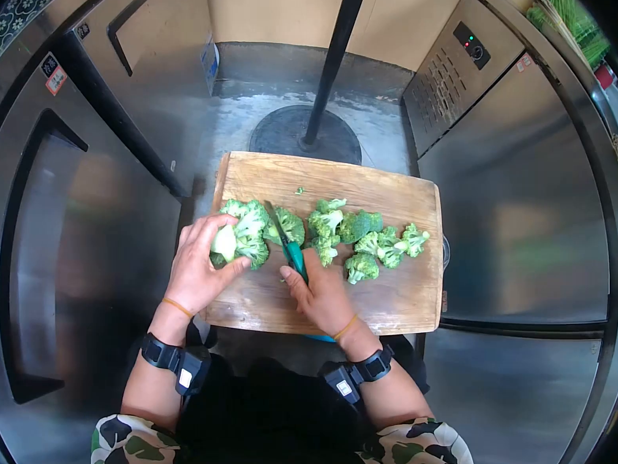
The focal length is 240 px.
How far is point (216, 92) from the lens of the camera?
2.850 feet

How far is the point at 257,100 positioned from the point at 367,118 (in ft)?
1.624

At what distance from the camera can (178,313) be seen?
23.8cm

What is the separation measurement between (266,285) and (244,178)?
20.5cm

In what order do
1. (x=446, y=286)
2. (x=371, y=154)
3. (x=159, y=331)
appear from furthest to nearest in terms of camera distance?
(x=371, y=154) > (x=446, y=286) > (x=159, y=331)

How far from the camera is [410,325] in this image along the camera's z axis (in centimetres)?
43.9

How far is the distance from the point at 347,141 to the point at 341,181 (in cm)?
49.7

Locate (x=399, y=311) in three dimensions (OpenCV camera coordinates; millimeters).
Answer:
(182, 156, 443)

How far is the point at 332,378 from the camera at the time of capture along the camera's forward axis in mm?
267

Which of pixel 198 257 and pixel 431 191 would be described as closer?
pixel 198 257

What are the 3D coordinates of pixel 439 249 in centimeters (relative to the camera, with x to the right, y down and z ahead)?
(29.3, 3.8, 48.8)

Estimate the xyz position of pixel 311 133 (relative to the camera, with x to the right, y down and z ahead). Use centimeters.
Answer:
(1.2, -32.8, 76.5)

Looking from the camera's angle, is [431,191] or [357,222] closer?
[357,222]

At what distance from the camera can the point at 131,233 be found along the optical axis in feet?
1.458

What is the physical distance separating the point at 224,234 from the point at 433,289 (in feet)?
1.413

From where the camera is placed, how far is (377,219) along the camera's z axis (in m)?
0.438

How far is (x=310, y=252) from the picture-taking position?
1.067 feet

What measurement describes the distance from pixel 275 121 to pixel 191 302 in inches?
31.08

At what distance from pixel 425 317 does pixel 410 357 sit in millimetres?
103

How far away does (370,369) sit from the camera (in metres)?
0.266

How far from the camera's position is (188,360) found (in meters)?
0.218

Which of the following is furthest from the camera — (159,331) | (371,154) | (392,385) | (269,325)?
(371,154)

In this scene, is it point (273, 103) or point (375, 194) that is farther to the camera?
point (273, 103)
